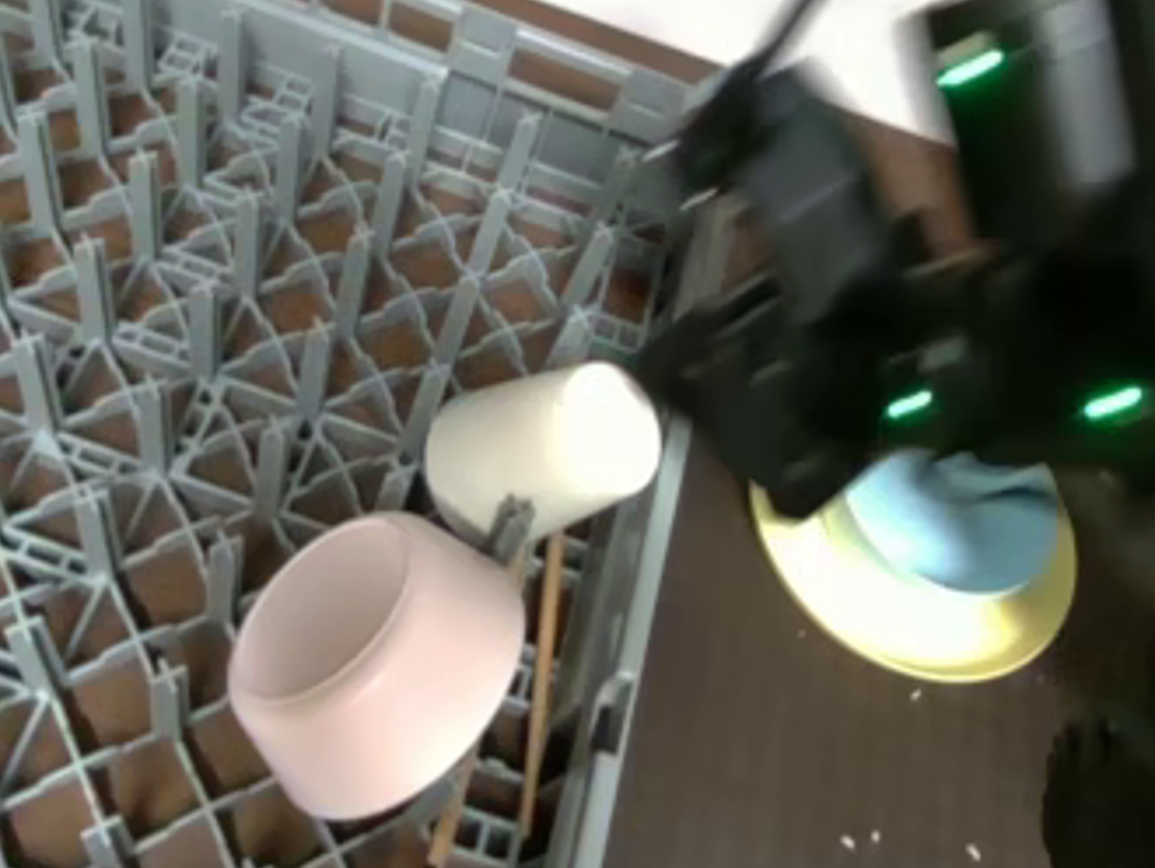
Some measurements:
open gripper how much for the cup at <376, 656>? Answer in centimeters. 10.7 cm
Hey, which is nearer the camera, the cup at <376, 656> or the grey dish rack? The cup
